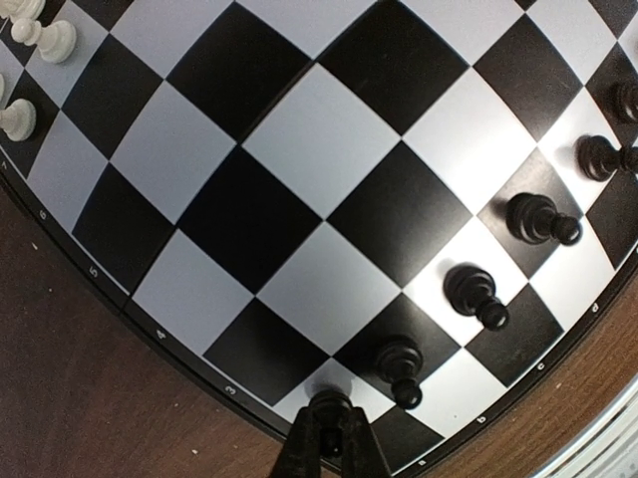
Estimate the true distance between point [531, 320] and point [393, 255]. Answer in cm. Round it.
6 centimeters.

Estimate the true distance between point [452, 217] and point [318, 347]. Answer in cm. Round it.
6 centimeters.

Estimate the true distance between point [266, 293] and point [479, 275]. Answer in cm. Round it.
6 centimeters.

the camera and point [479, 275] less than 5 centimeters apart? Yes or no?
No.

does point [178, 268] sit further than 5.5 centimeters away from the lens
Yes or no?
Yes.

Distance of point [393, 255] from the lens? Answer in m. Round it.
0.10 meters.

